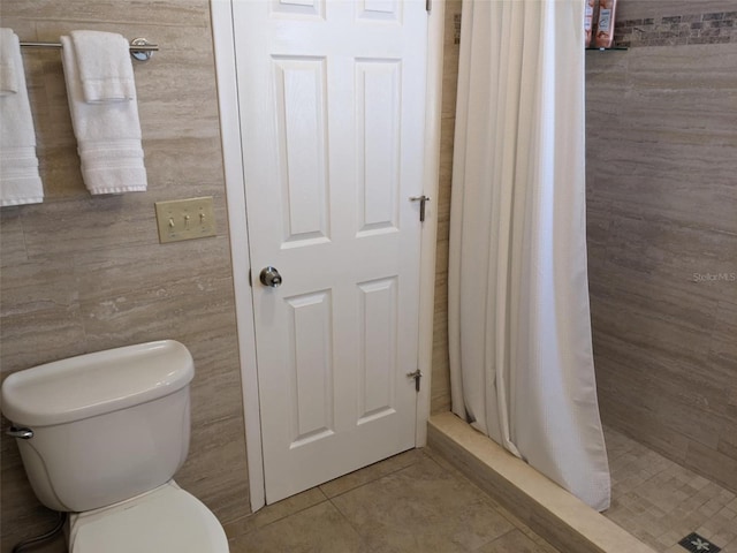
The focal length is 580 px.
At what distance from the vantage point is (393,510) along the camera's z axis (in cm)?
206

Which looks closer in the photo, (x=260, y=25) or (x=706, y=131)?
(x=260, y=25)

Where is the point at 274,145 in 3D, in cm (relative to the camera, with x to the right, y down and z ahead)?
(-29, -40, 175)

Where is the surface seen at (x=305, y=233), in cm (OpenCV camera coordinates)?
(-21, -14, 188)

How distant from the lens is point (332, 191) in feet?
6.22

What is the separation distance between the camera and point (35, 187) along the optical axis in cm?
134

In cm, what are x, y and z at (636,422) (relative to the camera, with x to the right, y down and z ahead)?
(113, 61, 243)

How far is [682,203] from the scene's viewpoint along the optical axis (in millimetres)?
2113

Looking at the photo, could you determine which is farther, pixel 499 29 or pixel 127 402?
pixel 499 29

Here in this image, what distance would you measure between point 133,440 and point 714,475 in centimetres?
207

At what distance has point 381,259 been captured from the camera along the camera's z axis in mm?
2082

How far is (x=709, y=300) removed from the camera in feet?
6.85

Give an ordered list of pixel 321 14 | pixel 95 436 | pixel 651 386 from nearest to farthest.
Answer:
1. pixel 95 436
2. pixel 321 14
3. pixel 651 386

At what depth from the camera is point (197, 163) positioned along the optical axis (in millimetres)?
1626

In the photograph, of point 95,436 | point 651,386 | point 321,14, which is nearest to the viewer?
point 95,436

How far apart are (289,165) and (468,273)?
0.80 metres

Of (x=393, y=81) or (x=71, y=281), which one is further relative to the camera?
(x=393, y=81)

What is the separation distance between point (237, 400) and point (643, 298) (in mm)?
1622

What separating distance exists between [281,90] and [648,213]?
1.47 meters

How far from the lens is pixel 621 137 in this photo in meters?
2.28

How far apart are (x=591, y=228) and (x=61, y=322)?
2.03 meters

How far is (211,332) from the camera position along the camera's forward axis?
5.83ft

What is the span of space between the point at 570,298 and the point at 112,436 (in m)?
1.41
